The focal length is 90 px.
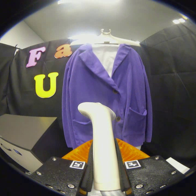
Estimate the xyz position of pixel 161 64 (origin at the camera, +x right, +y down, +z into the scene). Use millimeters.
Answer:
(594, -380, 634)

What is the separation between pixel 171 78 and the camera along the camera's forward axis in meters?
0.548

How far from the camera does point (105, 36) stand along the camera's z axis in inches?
15.36

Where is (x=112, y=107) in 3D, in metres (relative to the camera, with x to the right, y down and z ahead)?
(0.060, 0.048, 0.373)

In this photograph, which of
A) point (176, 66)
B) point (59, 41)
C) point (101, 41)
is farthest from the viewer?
point (59, 41)

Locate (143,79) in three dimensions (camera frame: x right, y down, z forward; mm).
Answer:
(214, -104, 376)

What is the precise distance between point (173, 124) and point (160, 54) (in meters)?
0.769

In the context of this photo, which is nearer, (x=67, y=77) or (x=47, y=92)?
(x=67, y=77)

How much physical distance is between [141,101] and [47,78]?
0.991 metres

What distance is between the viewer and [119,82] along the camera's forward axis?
373 millimetres

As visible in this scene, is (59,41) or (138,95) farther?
(59,41)

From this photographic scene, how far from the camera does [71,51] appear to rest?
932 mm

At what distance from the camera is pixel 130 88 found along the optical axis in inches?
14.13

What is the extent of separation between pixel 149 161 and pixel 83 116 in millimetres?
345

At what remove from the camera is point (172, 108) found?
542 mm

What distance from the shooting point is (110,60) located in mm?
381

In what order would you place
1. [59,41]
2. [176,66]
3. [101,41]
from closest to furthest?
[101,41], [176,66], [59,41]

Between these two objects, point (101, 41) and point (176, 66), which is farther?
point (176, 66)

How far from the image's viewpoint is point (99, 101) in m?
0.382

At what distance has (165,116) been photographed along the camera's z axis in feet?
2.042

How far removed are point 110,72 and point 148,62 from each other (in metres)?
0.752

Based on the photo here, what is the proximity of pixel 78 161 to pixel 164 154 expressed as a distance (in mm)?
975

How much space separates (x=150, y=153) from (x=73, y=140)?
0.922 meters
